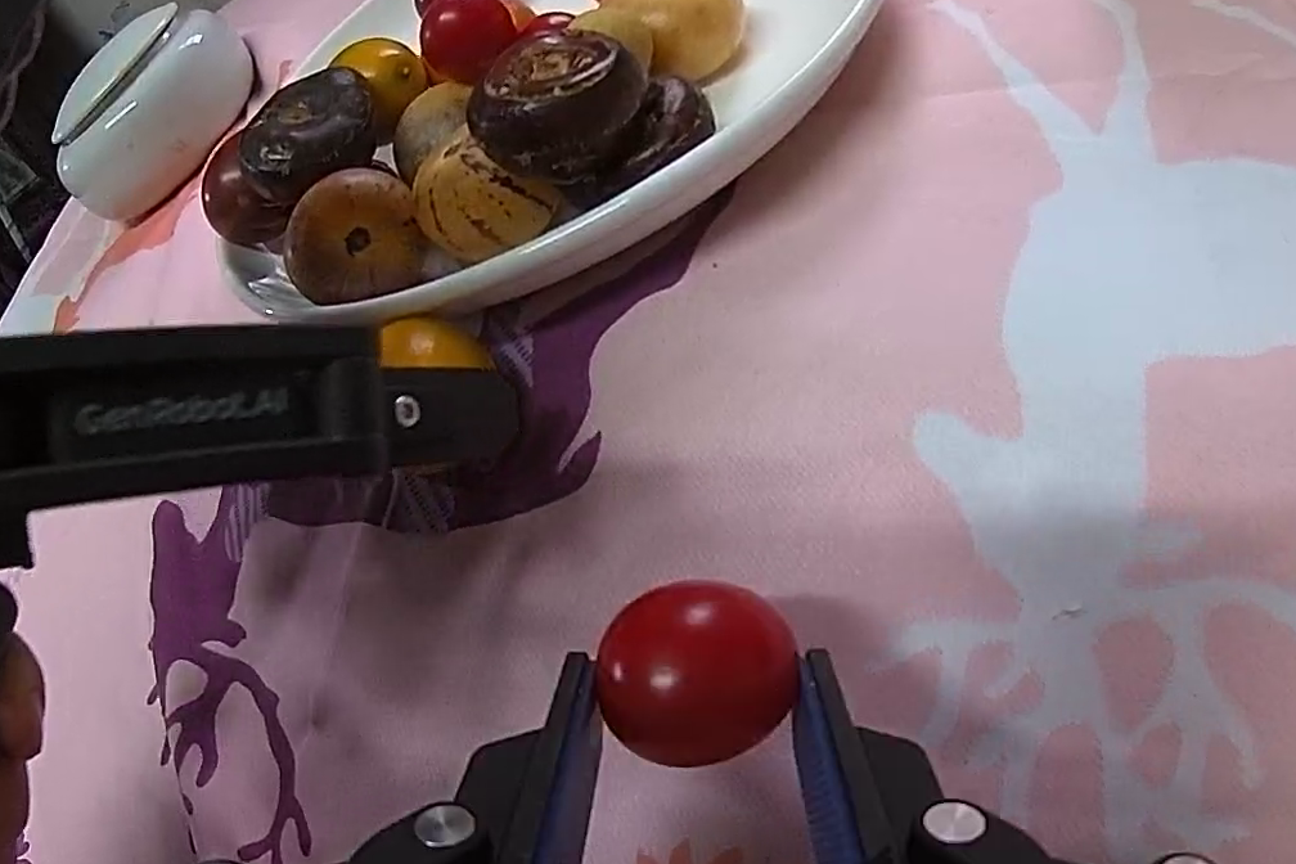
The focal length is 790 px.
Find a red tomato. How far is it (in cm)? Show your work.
Location: (698, 671)
Edge pixels: (595, 678), (799, 670)
Span in the image = √((799 - 595)² + (678 - 670)²) = 204 px
Real span ≈ 3.0 cm
Distance = focal length · real span / span in the image = 790 · 3.0 / 204 = 11.6 cm
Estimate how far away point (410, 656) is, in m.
0.17
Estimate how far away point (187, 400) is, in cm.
8.6
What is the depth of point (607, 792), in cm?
14.6
